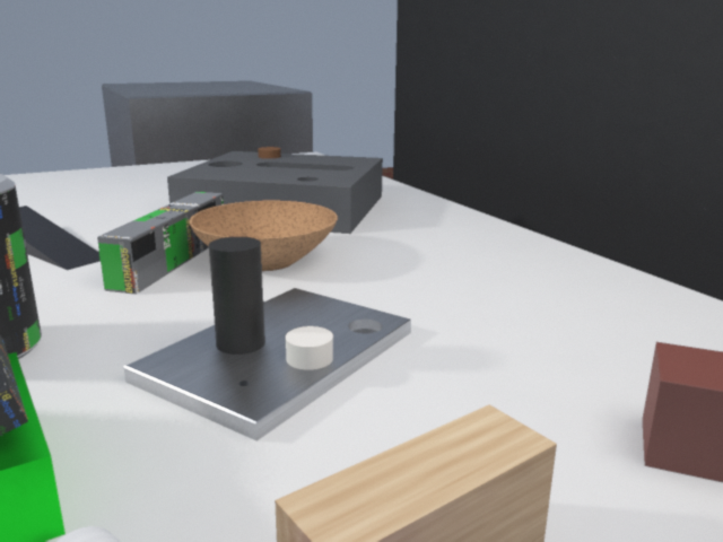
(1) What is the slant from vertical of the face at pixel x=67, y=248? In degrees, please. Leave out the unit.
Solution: 80
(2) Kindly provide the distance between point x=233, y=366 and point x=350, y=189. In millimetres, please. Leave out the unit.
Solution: 319
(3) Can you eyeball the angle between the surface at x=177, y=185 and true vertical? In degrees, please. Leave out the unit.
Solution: 0
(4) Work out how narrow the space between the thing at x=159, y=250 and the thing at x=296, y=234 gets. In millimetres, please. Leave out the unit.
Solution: 4
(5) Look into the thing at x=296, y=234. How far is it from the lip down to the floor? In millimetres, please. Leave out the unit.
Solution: 40
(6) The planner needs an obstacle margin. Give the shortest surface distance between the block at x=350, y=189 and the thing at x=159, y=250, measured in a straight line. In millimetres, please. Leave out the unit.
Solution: 42
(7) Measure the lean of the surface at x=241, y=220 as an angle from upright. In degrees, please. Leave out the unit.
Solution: 41
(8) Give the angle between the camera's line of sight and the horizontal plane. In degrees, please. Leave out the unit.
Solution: 20
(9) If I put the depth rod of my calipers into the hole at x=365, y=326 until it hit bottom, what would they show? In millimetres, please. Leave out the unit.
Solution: 7
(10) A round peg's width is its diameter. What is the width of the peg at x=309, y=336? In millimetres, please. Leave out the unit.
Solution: 28
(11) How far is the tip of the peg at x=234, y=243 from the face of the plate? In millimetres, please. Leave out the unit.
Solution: 66
